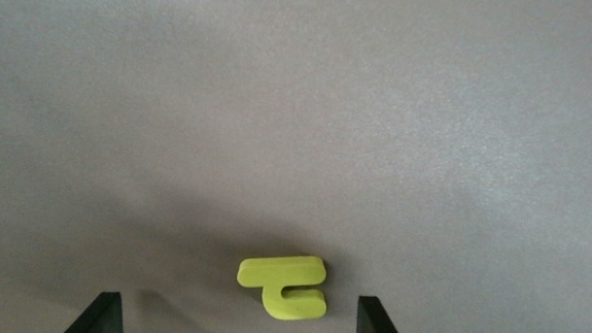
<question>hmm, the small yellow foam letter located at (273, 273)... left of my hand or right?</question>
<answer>Right.</answer>
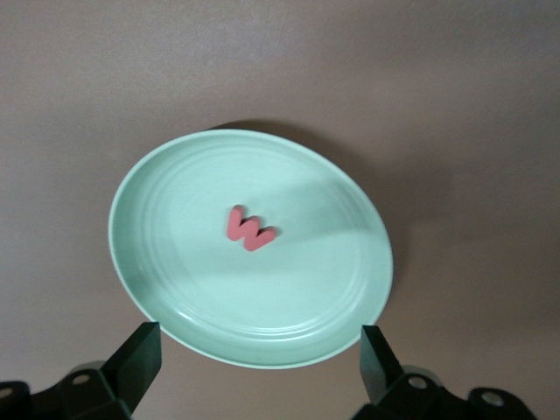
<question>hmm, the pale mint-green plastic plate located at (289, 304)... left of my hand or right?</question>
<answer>Right.</answer>
